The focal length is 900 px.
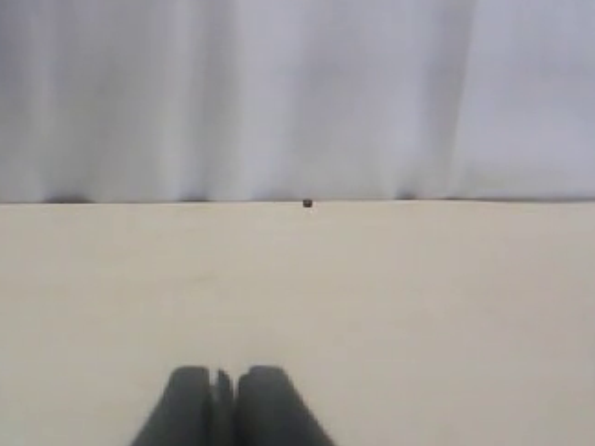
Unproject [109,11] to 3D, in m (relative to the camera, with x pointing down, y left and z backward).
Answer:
(-0.142, 0.126, -0.602)

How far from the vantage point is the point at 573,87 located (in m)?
0.66

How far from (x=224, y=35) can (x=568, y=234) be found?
278 millimetres

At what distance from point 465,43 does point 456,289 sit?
0.18 m

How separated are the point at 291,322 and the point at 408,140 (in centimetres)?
20.2

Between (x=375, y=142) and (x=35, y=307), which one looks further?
(x=375, y=142)

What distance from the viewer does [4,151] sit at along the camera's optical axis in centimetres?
64.2

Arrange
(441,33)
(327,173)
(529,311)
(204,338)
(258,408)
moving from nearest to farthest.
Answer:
(258,408), (204,338), (529,311), (441,33), (327,173)

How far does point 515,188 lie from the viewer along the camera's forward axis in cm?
69.6

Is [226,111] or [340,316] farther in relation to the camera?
[226,111]

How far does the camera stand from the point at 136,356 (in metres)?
0.49

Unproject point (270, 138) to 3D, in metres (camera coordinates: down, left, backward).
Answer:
(-0.062, 0.020, -0.658)

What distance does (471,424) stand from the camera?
1.481 ft

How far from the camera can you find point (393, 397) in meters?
0.47

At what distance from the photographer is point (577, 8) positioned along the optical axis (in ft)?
2.09

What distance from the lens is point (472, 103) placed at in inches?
25.98

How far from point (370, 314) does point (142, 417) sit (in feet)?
0.53

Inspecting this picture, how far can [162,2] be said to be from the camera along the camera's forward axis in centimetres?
60.3

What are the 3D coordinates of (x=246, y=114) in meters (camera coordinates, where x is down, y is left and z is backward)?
(-0.078, 0.036, -0.647)

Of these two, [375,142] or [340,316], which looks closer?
[340,316]

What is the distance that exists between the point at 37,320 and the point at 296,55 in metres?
0.26

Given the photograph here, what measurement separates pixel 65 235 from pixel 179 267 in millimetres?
92

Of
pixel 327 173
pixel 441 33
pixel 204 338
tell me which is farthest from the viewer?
pixel 327 173
